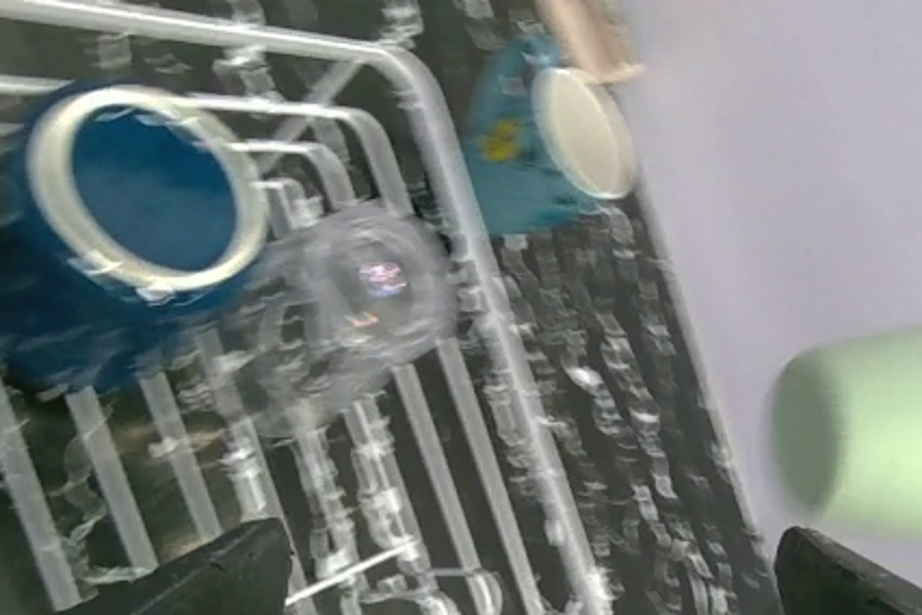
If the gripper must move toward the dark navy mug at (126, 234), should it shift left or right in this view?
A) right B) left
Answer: B
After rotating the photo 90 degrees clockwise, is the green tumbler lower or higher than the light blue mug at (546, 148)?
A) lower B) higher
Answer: A
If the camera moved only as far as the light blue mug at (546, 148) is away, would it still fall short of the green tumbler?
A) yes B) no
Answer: B
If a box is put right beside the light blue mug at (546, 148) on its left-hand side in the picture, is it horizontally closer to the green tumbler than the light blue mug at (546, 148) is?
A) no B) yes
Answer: A
